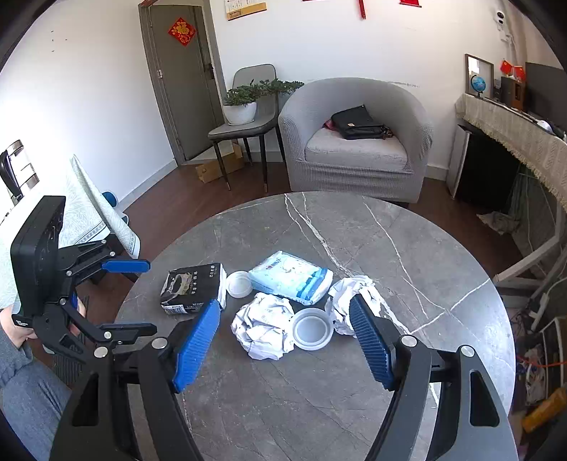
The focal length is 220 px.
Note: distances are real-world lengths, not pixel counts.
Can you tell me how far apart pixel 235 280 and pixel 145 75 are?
241.7 cm

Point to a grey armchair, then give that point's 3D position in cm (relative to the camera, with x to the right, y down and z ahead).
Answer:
(356, 141), at (35.6, -43.9, 97.7)

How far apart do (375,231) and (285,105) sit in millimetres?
901

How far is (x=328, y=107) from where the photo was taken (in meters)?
1.18

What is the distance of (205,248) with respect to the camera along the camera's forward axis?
29.6 centimetres

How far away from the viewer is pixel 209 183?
5.476 ft

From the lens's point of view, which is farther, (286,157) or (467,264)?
(286,157)

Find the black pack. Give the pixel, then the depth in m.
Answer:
(193,288), 0.215 m

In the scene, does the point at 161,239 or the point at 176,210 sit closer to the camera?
the point at 161,239

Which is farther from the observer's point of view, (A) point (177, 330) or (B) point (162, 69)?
(B) point (162, 69)

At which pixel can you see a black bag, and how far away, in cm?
(356, 123), 104.2 cm

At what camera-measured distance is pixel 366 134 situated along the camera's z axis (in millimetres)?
987

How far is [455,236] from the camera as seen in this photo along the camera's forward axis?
2.930ft

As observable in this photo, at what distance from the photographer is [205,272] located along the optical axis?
9.07 inches

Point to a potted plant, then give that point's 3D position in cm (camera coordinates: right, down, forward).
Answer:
(245, 105), at (-23.3, -77.0, 118.5)

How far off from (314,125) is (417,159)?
576mm

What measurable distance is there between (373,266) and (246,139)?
1.63 metres

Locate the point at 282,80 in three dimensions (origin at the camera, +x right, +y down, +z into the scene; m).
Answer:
(-0.004, -1.068, 1.302)

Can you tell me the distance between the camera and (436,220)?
39.63 inches

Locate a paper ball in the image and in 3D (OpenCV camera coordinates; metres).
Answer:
(265, 327), at (-0.015, 0.078, 0.165)

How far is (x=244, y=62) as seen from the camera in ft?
4.17

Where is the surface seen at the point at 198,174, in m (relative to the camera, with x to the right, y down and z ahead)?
(-0.734, -0.491, 1.771)
